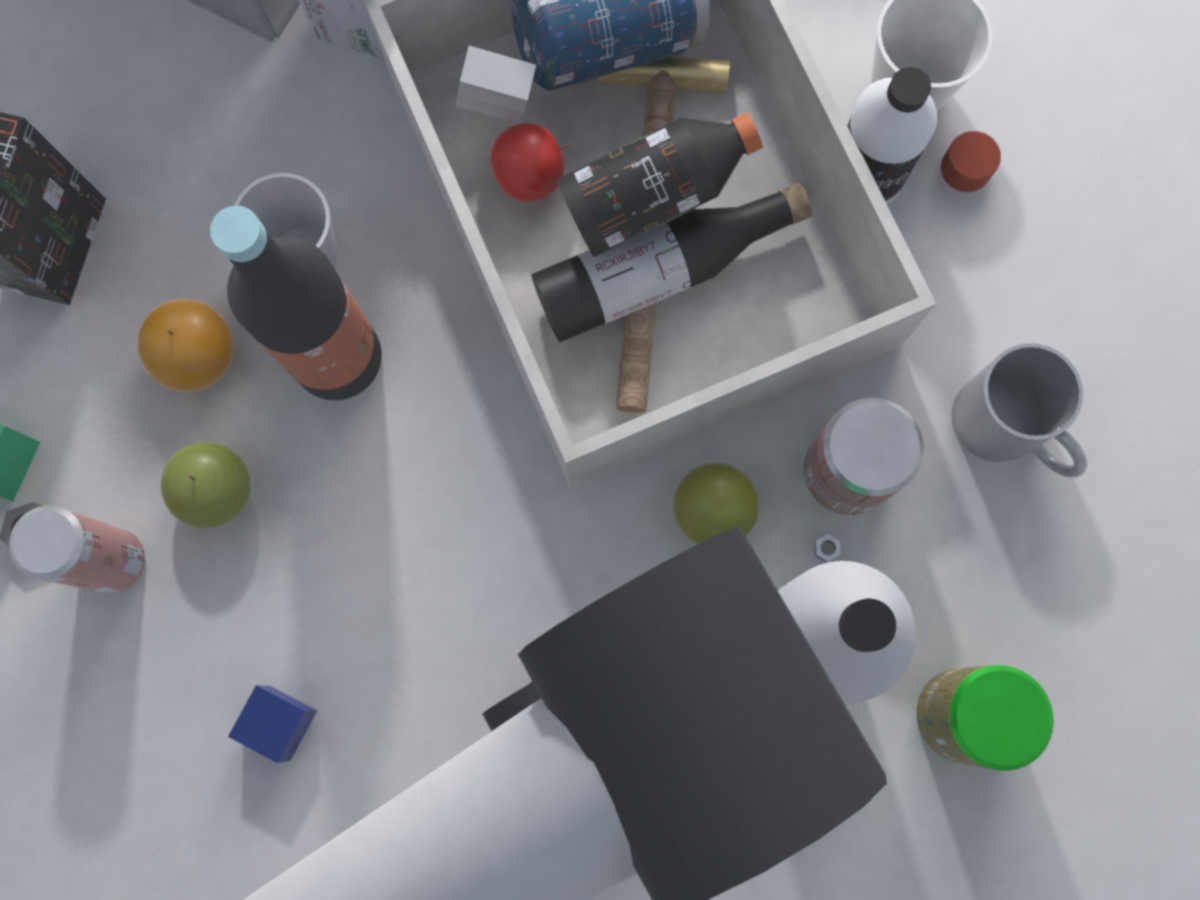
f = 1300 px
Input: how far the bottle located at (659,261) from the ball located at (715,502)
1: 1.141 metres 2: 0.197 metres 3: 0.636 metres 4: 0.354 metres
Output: 2: 0.197 metres
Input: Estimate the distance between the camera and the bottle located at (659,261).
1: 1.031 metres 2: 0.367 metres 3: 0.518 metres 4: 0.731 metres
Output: 1: 1.031 metres
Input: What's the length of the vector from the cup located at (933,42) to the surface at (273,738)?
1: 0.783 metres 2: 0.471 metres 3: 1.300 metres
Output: 1: 0.783 metres
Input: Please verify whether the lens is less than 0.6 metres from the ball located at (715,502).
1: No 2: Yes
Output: 1: No
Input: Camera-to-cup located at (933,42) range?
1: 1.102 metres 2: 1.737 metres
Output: 1: 1.102 metres
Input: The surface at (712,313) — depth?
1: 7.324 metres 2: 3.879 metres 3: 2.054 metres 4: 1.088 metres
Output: 4: 1.088 metres
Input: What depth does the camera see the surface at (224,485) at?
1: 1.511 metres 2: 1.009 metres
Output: 2: 1.009 metres
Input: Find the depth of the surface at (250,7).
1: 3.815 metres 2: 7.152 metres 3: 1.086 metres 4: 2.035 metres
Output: 3: 1.086 metres
